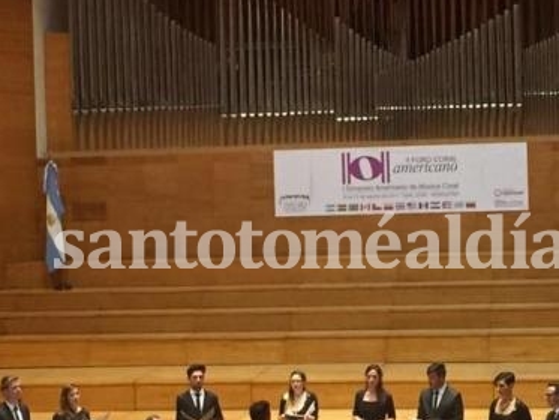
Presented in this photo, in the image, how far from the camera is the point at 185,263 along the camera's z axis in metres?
14.0

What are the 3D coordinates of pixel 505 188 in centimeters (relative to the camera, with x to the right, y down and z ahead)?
(220, -21, 1351)

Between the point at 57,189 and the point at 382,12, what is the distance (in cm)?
372

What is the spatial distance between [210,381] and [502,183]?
366cm

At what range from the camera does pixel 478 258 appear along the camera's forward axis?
13492 millimetres

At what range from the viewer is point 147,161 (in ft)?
46.4

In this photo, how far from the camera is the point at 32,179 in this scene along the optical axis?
14.3 metres

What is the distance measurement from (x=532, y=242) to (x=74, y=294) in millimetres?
4515

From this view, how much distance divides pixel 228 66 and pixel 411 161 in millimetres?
2126

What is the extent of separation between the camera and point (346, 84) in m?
14.0

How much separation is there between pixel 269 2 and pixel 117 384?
14.8 ft

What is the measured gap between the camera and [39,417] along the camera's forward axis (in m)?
11.8

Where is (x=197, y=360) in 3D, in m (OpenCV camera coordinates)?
(-0.76, 1.39, 12.88)

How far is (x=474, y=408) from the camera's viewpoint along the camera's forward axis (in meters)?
11.4

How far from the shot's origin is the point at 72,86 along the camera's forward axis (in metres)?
14.4

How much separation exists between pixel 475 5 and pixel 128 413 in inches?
215

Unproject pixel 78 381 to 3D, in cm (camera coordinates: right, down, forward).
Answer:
(-174, 149, 1211)

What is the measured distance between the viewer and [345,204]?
13.8 m
